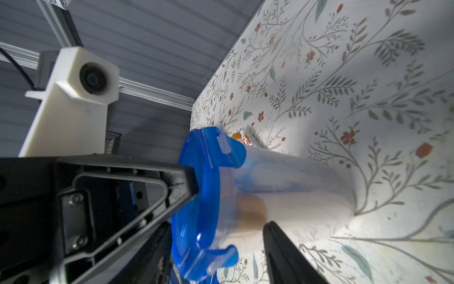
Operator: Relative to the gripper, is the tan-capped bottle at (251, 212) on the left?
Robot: no
